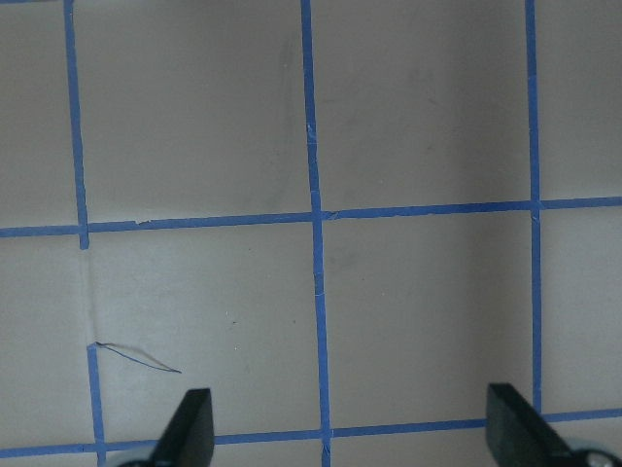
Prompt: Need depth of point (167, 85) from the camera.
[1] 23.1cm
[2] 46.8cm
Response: 2

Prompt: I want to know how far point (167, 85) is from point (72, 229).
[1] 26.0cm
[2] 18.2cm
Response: 2

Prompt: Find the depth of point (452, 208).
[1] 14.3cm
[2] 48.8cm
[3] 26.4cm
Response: 2

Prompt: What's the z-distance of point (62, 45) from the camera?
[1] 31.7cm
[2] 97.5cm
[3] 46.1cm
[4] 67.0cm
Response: 3

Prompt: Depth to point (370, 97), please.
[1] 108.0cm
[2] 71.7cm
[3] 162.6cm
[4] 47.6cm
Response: 4

